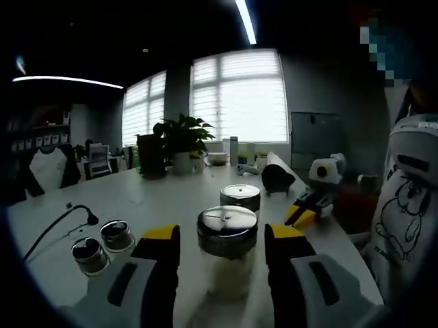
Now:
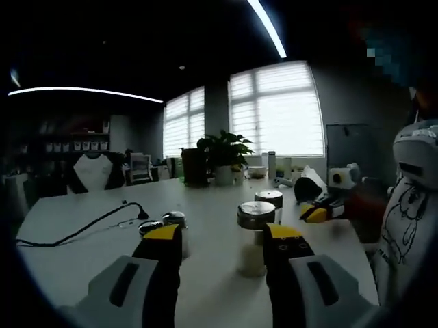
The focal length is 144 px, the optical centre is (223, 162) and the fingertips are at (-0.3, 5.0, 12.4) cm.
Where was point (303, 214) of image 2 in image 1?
[289, 218]
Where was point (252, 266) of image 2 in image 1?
[225, 287]
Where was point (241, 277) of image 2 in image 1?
[214, 301]
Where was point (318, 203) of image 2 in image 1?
[301, 201]
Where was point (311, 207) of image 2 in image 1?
[296, 208]
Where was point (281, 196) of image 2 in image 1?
[258, 194]
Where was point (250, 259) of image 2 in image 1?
[223, 277]
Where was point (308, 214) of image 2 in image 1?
[295, 218]
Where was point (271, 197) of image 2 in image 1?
[244, 196]
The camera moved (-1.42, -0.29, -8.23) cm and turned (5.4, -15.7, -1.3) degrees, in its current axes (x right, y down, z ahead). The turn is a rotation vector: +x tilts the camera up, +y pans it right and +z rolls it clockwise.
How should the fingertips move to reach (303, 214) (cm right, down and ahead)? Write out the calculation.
Same point in image 1: (289, 218)
Lens distortion: too large to triangulate
Depth by eye ≈ 24.6 cm
Right of the camera ≈ 16.3 cm
Down from the camera ≈ 10.7 cm
Offset = (right, down, depth) - fingertips = (16.3, 10.7, 24.6) - (-0.3, 5.0, 12.4) = (16.6, 5.7, 12.2) cm
Between the fingers? no
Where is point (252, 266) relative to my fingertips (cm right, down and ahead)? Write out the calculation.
Same point in image 1: (225, 287)
Lens distortion: too large to triangulate
Depth by eye ≈ 17.6 cm
Right of the camera ≈ 4.5 cm
Down from the camera ≈ 16.2 cm
Offset = (right, down, depth) - fingertips = (4.5, 16.2, 17.6) - (-0.3, 5.0, 12.4) = (4.8, 11.2, 5.2) cm
Between the fingers? no
